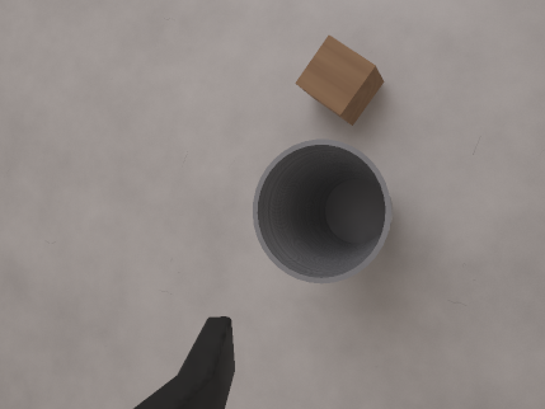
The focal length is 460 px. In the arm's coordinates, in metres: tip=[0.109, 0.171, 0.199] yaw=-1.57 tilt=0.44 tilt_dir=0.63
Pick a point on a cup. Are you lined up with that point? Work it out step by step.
Cup: at (322, 211)
Going straight down, the gripper lands at: (425, 272)
Offset right in the picture ≈ -0.073 m
Offset up in the picture ≈ 0.045 m
Picture right, in the arm's axes = (cos(yaw), sin(yaw)) = (cos(-1.57), sin(-1.57)) = (0.001, -1.000)
Picture up, in the arm's axes = (-sin(yaw), cos(yaw)) = (1.000, 0.001)
Move = offset right × picture right + offset up × picture up = -0.073 × (0.001, -1.000) + 0.045 × (1.000, 0.001) = (0.045, 0.073) m
New position = tip + move = (0.109, 0.171) + (0.045, 0.073) = (0.154, 0.244) m
Length of the move = √(0.045² + 0.073²) = 0.086 m
Lined up (within 0.02 m)? 0.086 ≥ 0.02, so no
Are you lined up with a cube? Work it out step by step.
Cube: at (341, 80)
Going straight down, the gripper lands at: (425, 272)
Offset right in the picture ≈ -0.050 m
Offset up in the picture ≈ 0.133 m
Picture right, in the arm's axes = (cos(yaw), sin(yaw)) = (cos(-1.57), sin(-1.57)) = (0.001, -1.000)
Picture up, in the arm's axes = (-sin(yaw), cos(yaw)) = (1.000, 0.001)
Move = offset right × picture right + offset up × picture up = -0.050 × (0.001, -1.000) + 0.133 × (1.000, 0.001) = (0.133, 0.050) m
New position = tip + move = (0.109, 0.171) + (0.133, 0.050) = (0.242, 0.221) m
Length of the move = √(0.133² + 0.050²) = 0.142 m
Lined up (within 0.02 m)? 0.142 ≥ 0.02, so no
